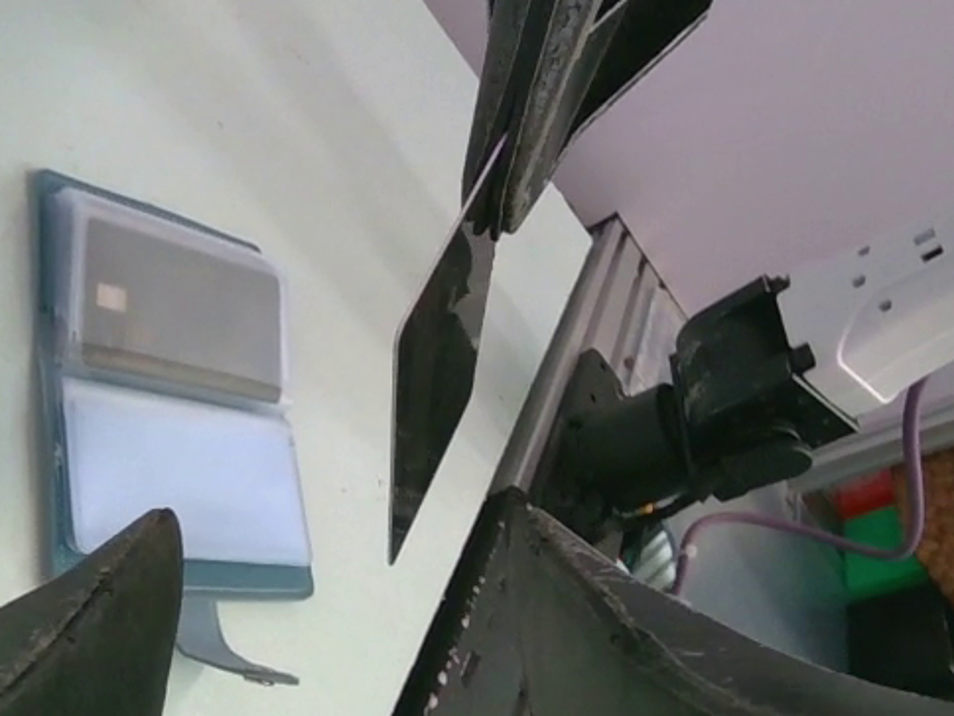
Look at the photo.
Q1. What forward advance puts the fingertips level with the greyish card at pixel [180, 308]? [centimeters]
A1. I'd say 15.0 centimeters.

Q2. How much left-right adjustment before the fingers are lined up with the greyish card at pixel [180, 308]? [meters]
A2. 0.062 meters left, roughly.

